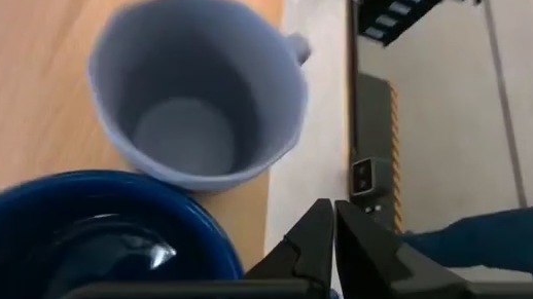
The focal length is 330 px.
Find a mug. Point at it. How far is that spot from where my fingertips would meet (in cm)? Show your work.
Where the fingertips would meet: pixel (334, 213), depth ≈ 11.0 cm
Mug: pixel (199, 85), depth ≈ 22.0 cm
Ahead = object depth − fingertip depth = 22.0 − 11.0 = 11.0 cm
Right of the fingertips ≈ -7.9 cm
Down from the fingertips ≈ -6.5 cm
Distance = √(ahead² + right² + down²) = √(11.0² + (-7.9)² + (-6.5)²) = 15.0 cm
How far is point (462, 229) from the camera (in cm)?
104.3
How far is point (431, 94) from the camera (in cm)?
202.4
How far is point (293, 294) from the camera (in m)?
0.03
